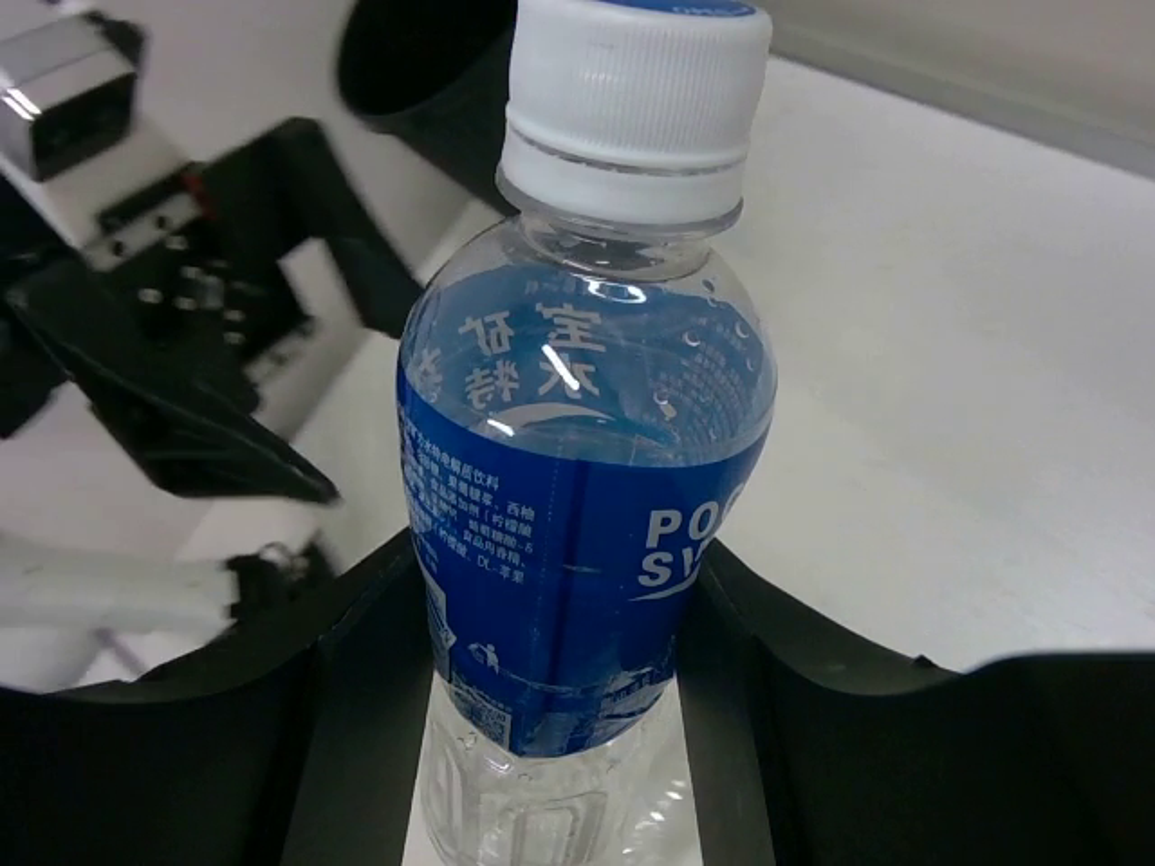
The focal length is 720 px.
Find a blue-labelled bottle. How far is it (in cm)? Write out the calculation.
Pixel: (587, 377)
Opposite edges: (403, 433), (766, 433)
Span in the image = 766 - 403 = 363 px
Actual span ≈ 5.5 cm
Distance from the camera = focal length × actual span / span in the image = 720 × 5.5 / 363 = 10.9 cm
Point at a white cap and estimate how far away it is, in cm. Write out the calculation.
Pixel: (636, 94)
Opposite edges: (511, 96), (750, 118)
Span in the image = √((750 - 511)² + (118 - 96)²) = 240 px
Actual span ≈ 3.3 cm
Distance from the camera = focal length × actual span / span in the image = 720 × 3.3 / 240 = 9.9 cm
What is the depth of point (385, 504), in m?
0.795
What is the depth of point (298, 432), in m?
0.968
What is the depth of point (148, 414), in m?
0.251
